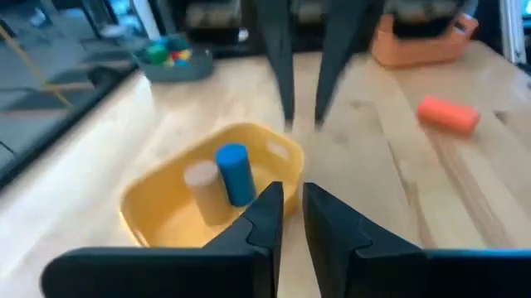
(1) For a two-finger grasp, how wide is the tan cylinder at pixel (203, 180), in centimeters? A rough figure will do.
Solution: 3 centimeters
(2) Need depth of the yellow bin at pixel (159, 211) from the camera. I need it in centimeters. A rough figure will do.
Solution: 27 centimeters
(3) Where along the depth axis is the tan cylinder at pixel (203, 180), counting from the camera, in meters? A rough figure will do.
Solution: 0.23 meters
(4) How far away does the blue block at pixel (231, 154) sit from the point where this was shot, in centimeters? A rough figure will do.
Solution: 25 centimeters
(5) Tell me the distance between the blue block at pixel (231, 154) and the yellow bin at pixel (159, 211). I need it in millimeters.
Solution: 95 millimeters
